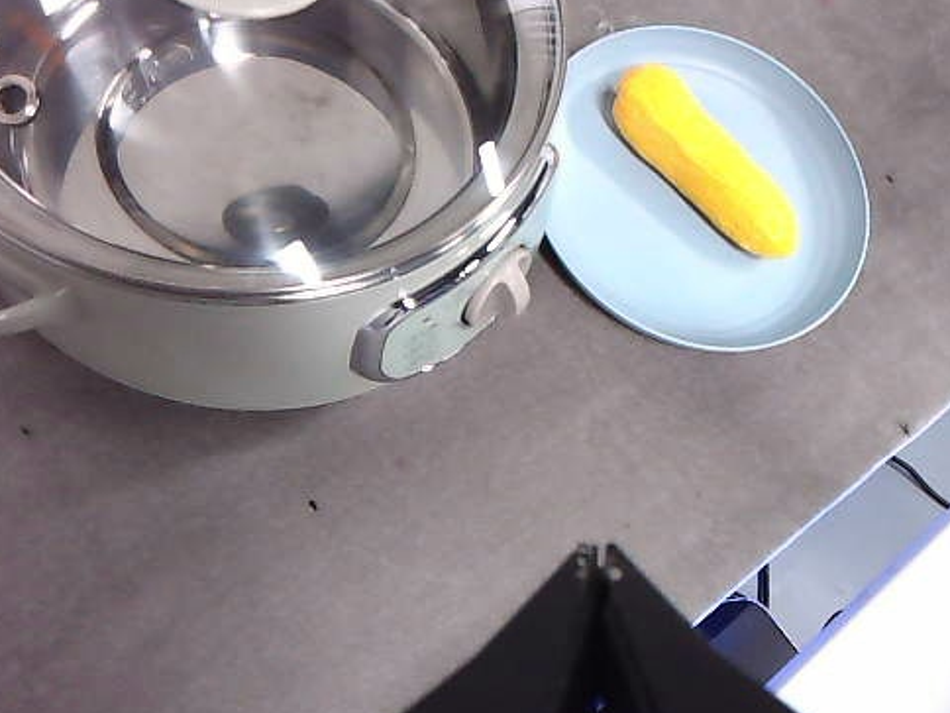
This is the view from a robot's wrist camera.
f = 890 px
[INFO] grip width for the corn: 40 millimeters
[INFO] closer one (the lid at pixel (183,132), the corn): the lid
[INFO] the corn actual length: 136 millimeters
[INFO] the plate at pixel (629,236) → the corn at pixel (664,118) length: 68 millimeters
